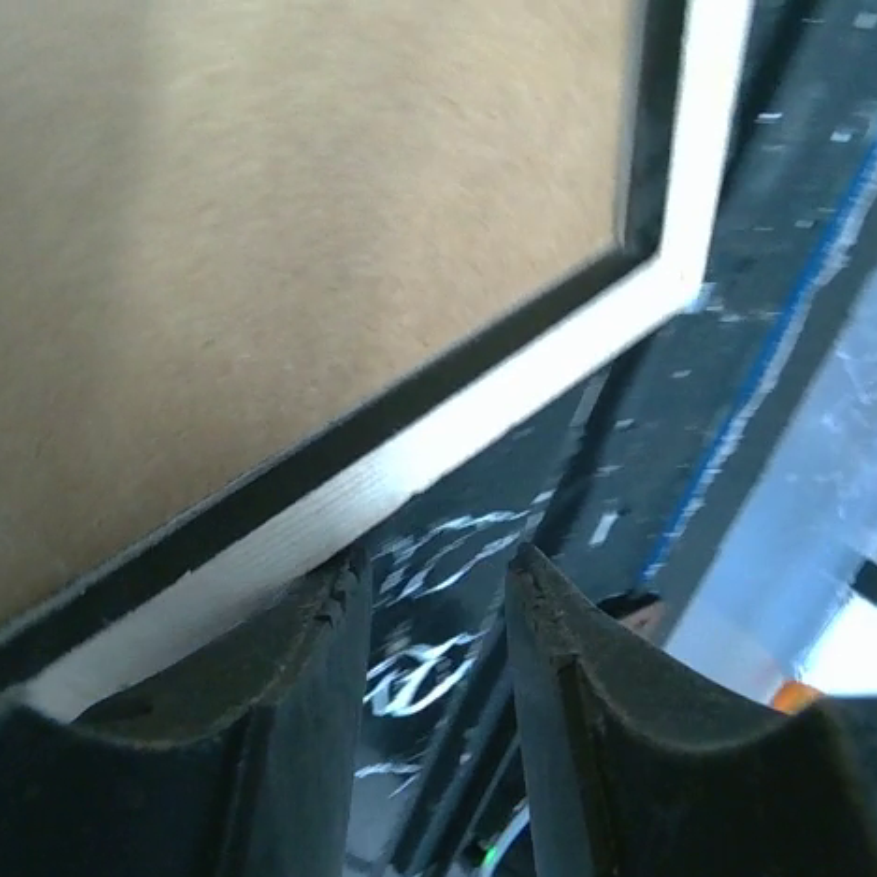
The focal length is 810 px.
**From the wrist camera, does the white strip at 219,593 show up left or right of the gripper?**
Left.

